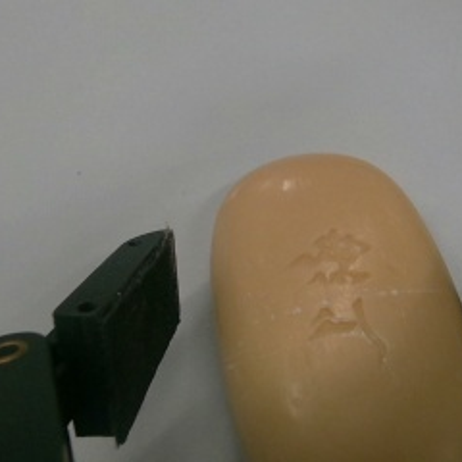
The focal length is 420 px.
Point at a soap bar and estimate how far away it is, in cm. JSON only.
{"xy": [349, 351], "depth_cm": 8.8}
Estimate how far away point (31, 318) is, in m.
0.12
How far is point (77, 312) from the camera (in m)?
0.06
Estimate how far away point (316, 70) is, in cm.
16.1
